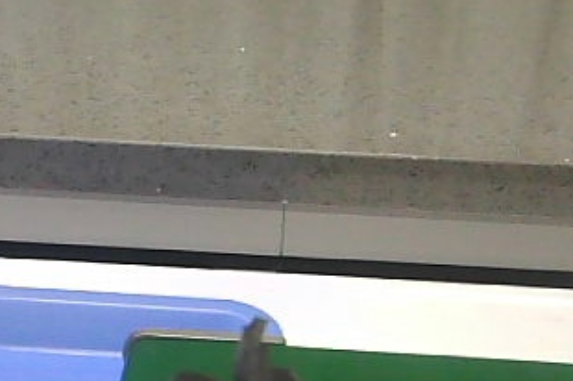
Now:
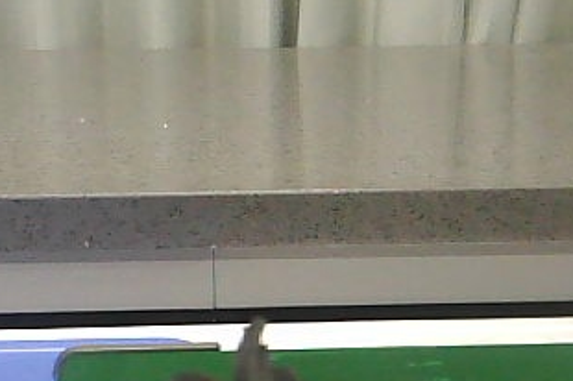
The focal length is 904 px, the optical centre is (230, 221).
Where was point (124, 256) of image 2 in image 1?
[195, 202]
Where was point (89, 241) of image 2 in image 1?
[161, 187]
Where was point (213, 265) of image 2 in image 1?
[283, 217]
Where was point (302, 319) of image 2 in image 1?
[367, 273]
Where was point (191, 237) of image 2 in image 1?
[263, 190]
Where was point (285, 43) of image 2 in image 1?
out of view
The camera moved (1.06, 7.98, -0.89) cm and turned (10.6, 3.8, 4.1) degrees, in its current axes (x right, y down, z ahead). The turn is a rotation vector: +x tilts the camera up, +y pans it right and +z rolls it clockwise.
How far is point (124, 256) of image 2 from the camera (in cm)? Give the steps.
Same point in image 1: (195, 202)
Lens distortion: small
Corrected for the turn = (195, 202) rotated by (-10.6, -3.8, -4.1) degrees = (138, 376)
Disparity in y = 376 - 256 = 120 px
Pixels from centre = 376 - 221 = 155 px
Depth = (focal length * move down - pixels from centre * move ahead) / disparity = (904 * 7.98 - 155 * (-0.89)) / 120 = (7213.92 - (-137.95)) / 120 = 7351.87 / 120 = 61.3 cm
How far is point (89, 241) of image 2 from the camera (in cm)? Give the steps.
Same point in image 1: (161, 187)
Lens distortion: small
Corrected for the turn = (161, 187) rotated by (-10.6, -3.8, -4.1) degrees = (103, 363)
Disparity in y = 363 - 241 = 122 px
Pixels from centre = 363 - 221 = 142 px
Depth = (focal length * move down - pixels from centre * move ahead) / disparity = (904 * 7.98 - 142 * (-0.89)) / 122 = (7213.92 - (-126.38)) / 122 = 7340.3 / 122 = 60.2 cm
